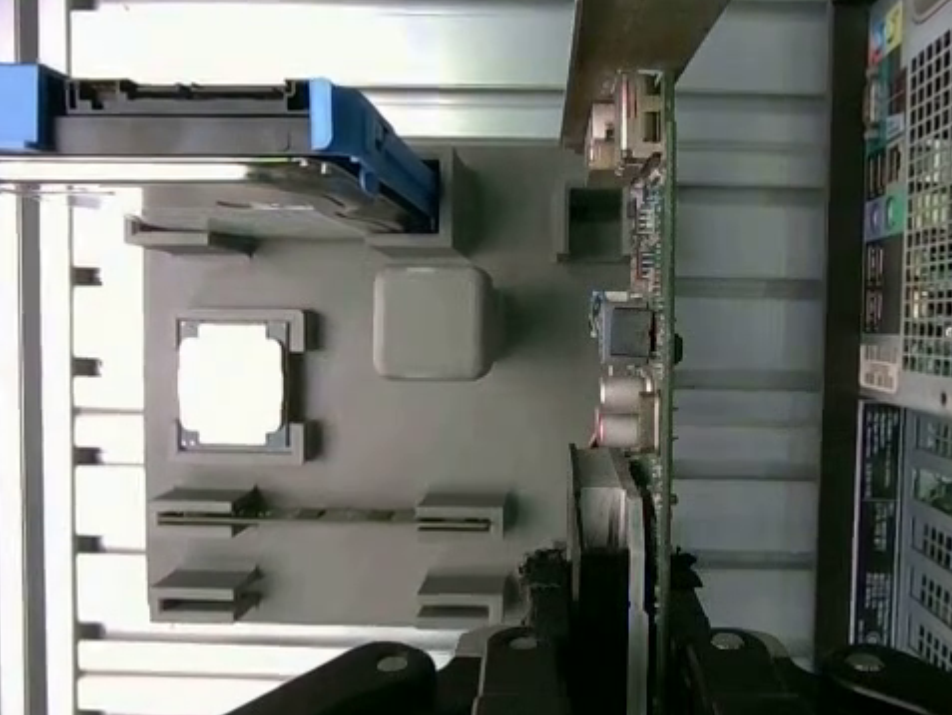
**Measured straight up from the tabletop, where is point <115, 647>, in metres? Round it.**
0.00 metres

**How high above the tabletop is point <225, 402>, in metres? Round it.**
0.02 metres

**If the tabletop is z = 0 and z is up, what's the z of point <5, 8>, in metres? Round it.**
0.00 metres

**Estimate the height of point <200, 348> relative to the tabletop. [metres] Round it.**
0.02 metres

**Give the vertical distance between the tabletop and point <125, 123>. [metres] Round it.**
0.16 metres

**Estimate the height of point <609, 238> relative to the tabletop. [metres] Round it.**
0.02 metres

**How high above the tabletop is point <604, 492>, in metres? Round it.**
0.21 metres

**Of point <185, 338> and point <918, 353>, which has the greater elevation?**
Point <918, 353>

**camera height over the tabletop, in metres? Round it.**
0.34 metres

